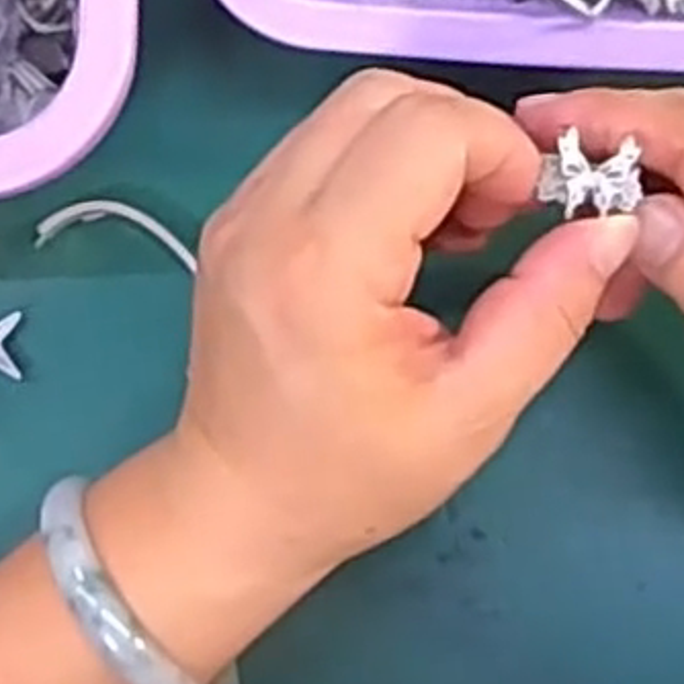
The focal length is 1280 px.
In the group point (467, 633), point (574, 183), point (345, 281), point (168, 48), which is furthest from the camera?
point (168, 48)

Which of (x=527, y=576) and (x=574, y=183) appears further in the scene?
(x=527, y=576)

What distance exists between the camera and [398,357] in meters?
0.258

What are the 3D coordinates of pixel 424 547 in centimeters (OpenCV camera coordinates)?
(2.3, 5.8, 35.8)

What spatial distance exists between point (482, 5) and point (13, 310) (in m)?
0.159

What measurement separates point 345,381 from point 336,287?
19mm

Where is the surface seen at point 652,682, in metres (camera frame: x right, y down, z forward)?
(0.085, 0.093, 0.346)

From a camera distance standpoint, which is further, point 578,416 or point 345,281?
point 578,416

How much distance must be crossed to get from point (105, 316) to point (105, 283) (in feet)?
0.033

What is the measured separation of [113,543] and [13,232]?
0.129 metres

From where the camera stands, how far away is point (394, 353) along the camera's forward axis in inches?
10.12

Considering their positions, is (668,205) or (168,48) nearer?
(668,205)

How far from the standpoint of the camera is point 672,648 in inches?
13.70

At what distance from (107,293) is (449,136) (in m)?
0.156

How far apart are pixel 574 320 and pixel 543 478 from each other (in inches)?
3.83

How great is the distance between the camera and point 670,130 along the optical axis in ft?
0.898

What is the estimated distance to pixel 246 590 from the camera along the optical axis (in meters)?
0.279

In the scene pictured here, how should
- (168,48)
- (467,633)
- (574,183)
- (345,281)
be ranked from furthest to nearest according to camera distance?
(168,48)
(467,633)
(574,183)
(345,281)

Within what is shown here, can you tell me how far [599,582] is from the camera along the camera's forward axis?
35.2 cm

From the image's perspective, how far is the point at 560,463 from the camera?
0.358 metres

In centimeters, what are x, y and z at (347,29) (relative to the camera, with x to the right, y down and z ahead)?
(0.1, -8.0, 33.5)

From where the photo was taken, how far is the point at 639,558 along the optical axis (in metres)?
0.353

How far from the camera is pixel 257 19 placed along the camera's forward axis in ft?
1.094
